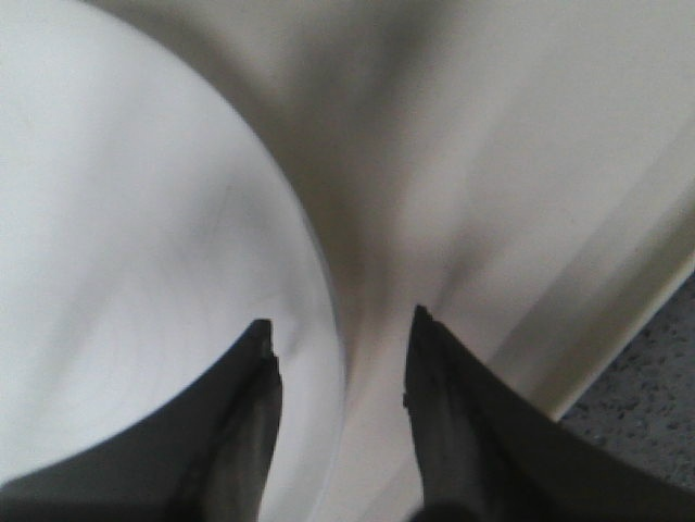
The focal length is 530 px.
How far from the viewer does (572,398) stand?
0.142 m

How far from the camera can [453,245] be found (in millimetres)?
139

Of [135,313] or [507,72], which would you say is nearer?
[507,72]

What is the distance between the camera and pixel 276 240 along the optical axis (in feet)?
0.462

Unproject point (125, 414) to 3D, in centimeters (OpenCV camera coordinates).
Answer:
(-6.5, 5.2, 15.6)

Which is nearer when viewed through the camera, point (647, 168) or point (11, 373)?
point (647, 168)

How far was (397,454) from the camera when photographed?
0.499ft

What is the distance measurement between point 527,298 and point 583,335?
0.68 inches

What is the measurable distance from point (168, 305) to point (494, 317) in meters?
0.089

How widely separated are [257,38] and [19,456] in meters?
0.142

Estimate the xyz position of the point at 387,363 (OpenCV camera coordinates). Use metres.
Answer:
(0.011, 0.035, 0.147)

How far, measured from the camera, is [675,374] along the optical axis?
0.139 m

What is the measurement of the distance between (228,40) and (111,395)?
0.342 feet

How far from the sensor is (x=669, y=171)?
129 millimetres

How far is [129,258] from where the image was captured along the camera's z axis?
14.6cm

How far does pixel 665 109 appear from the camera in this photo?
0.127m

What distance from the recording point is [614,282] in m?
0.136

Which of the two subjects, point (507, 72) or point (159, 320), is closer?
point (507, 72)

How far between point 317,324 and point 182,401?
6.3cm

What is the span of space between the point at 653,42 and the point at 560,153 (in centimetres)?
3.2

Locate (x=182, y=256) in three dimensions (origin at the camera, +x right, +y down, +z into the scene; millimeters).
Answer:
(-45, 5, 145)
